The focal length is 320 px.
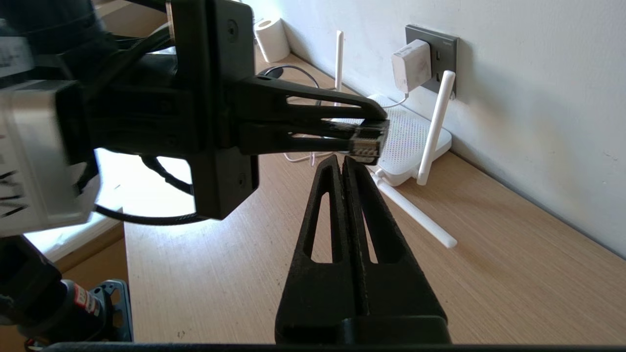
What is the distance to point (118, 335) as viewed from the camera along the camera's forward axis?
53.1cm

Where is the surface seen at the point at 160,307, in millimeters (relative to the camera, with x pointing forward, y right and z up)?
(471, -229, -198)

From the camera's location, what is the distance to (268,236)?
49.3 centimetres

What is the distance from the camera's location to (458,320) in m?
0.34

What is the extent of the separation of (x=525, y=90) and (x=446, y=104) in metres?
0.10

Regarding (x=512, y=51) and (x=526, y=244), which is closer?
(x=512, y=51)

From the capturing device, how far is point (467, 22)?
34.6cm

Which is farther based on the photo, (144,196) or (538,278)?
(144,196)

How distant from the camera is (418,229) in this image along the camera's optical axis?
16.80 inches

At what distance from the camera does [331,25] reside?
63.0 cm

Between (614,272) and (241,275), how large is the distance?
0.45 meters

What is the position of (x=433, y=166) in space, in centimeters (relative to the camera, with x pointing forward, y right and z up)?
(48.6, 18.7, 1.6)

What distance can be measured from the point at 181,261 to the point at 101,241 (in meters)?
0.94

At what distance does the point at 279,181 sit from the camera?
56.8cm

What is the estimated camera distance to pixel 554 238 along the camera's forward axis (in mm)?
368

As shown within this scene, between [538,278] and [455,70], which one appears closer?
[538,278]

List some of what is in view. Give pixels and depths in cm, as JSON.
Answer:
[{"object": "white roll", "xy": [271, 36], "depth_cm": 86.9}, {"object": "dark grey wall socket", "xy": [442, 46], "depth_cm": 39.5}, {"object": "white adapter", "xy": [411, 58], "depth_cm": 41.9}, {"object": "white router", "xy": [415, 139], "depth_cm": 49.1}]

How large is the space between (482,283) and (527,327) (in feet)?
0.19
